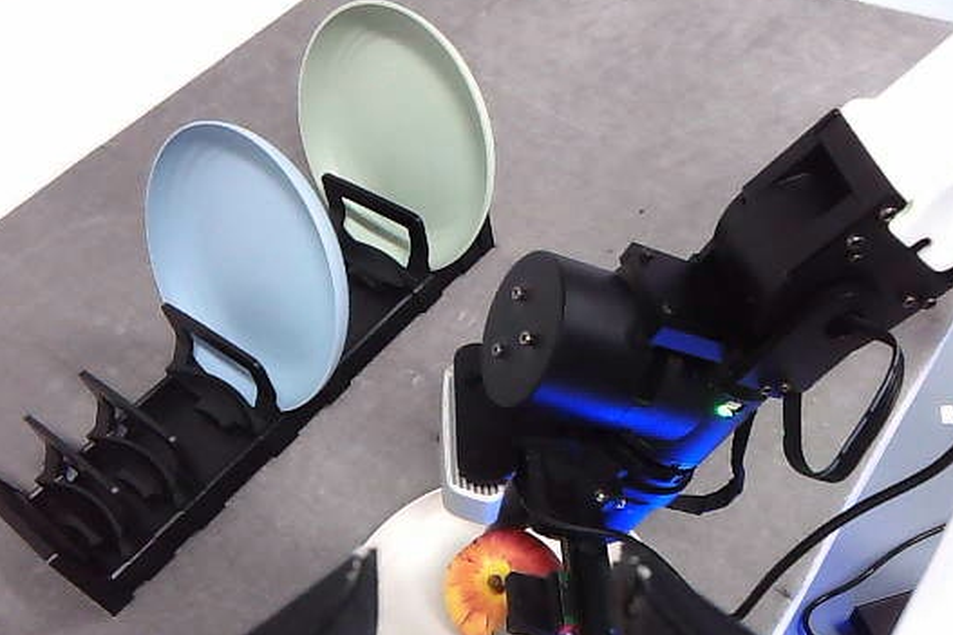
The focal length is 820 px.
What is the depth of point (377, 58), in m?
0.619
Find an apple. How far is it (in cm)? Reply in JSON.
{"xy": [472, 587], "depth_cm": 45.3}
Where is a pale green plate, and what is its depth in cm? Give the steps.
Pixel: (393, 113)
Edges: (308, 53), (491, 191)
Size in pixels = √((491 − 308)² + (191 − 53)²) = 229 px
Actual size ≈ 18.1 cm
Distance from the camera = focal length × actual size ÷ size in pixels = 820 × 18.1 ÷ 229 = 64.8 cm
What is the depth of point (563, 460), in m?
0.323
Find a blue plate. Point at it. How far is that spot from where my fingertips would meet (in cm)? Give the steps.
Where the fingertips would meet: pixel (495, 574), depth ≈ 13.3 cm
Blue plate: pixel (239, 234), depth ≈ 57.0 cm
Forward = object depth − fingertip depth = 57.0 − 13.3 = 43.7 cm
Right of the fingertips ≈ -17.8 cm
Down from the fingertips ≈ -14.8 cm
Distance = √(forward² + right² + down²) = √(43.7² + (-17.8)² + (-14.8)²) = 49.5 cm
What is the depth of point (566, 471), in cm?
32.3
